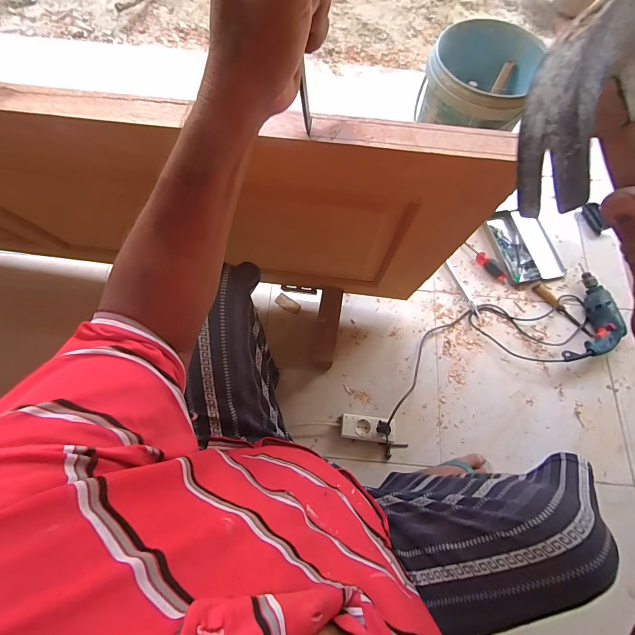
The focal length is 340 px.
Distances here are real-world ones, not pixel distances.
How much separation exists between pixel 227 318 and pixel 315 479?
24.2cm

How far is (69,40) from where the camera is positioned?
53.24 inches

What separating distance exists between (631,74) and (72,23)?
203.1 centimetres

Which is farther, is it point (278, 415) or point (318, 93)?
point (318, 93)

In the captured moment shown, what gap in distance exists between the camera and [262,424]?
50.4 centimetres

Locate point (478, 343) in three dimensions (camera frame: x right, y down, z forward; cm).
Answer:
(46.9, 7.6, 97.8)

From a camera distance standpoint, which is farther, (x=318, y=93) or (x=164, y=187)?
(x=318, y=93)

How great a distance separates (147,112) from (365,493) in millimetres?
552

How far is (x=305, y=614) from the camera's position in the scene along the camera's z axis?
196mm

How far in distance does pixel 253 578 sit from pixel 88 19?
2072mm

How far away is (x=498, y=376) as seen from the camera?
0.95 meters

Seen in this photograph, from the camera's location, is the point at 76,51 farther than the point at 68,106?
Yes

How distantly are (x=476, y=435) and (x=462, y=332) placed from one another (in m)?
0.28

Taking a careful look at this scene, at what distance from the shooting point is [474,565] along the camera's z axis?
1.287 feet

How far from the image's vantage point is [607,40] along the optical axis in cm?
13.0

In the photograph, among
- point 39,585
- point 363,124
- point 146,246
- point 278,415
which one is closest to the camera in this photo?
point 39,585

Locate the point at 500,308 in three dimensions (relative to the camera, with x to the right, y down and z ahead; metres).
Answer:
(0.557, -0.027, 1.025)

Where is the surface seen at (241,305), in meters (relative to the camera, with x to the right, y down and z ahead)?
(-0.112, -0.017, 0.494)

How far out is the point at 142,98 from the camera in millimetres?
377

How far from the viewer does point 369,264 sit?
2.332 feet

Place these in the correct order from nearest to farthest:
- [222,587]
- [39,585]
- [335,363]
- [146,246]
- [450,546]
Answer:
[39,585]
[222,587]
[146,246]
[450,546]
[335,363]

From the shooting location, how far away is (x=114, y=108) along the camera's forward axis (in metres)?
0.37

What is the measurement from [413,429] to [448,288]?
1.445 ft
